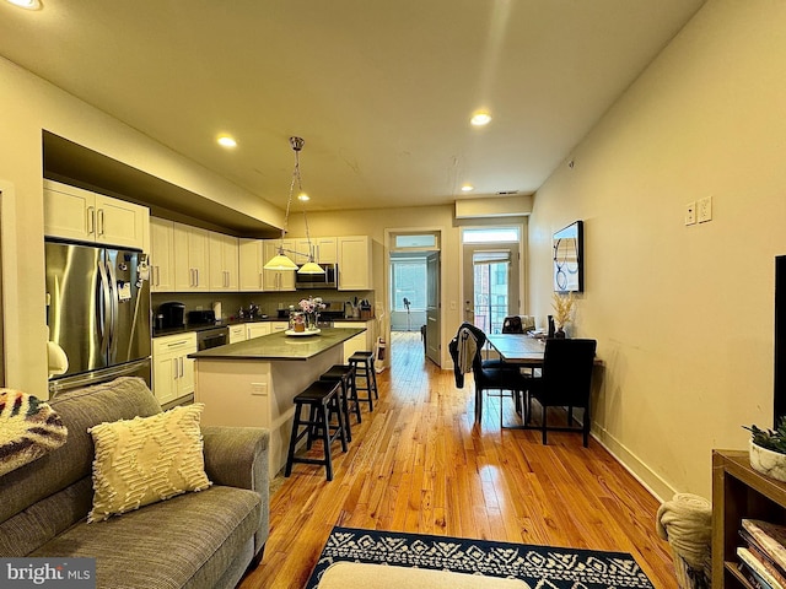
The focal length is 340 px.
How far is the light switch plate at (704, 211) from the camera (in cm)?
181.2
